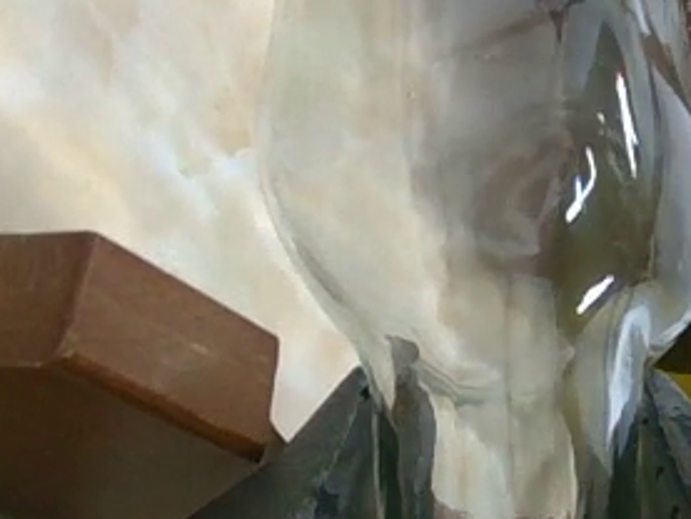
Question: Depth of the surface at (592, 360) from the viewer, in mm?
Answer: 112

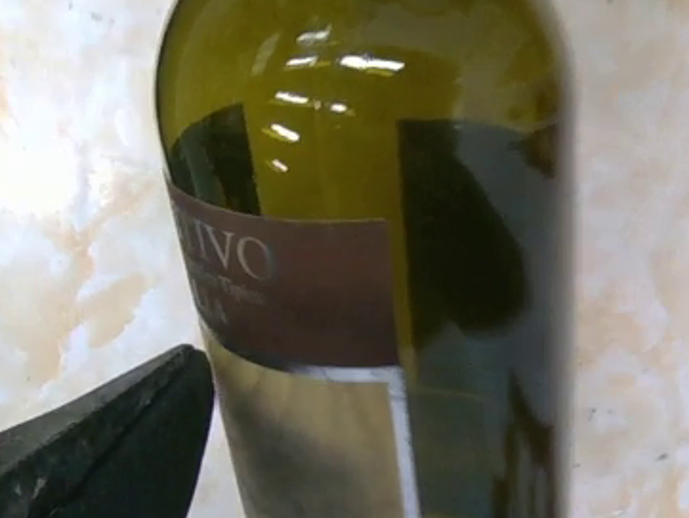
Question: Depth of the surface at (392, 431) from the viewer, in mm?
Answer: 136

